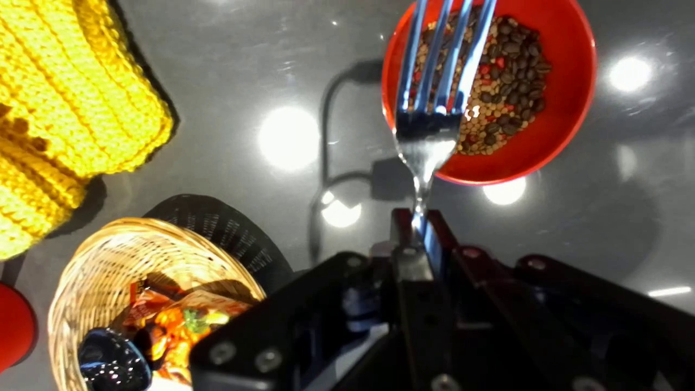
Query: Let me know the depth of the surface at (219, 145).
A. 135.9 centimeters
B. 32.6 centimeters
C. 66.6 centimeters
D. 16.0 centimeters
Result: B
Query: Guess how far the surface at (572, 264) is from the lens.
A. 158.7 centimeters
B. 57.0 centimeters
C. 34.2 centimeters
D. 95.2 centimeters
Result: C
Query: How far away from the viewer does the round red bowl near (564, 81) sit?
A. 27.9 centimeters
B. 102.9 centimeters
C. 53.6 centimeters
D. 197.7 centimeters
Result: A
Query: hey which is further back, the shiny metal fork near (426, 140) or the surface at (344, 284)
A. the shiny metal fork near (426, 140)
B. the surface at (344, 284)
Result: A
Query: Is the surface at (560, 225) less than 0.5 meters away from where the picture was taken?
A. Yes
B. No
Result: A
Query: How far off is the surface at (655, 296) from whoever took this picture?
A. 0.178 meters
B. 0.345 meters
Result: B
